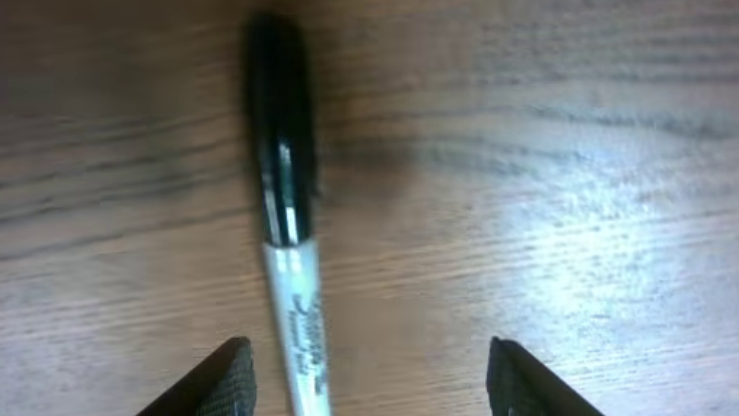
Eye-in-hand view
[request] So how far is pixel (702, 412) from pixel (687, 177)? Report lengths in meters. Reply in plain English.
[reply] The direct distance between pixel (702, 412) and pixel (687, 177) works out to 0.094 meters.
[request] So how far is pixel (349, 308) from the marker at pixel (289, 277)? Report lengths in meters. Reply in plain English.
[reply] The direct distance between pixel (349, 308) and the marker at pixel (289, 277) works out to 0.021 meters.
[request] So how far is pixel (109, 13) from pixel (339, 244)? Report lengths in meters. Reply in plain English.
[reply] The direct distance between pixel (109, 13) and pixel (339, 244) works out to 0.074 meters.
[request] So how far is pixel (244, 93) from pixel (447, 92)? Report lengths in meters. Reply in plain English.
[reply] The direct distance between pixel (244, 93) and pixel (447, 92) works out to 0.046 meters.
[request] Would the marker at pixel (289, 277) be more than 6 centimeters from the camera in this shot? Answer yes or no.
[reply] yes
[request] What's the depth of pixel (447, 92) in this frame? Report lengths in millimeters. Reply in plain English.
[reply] From the viewpoint of this photo, pixel (447, 92) is 105 millimeters away.
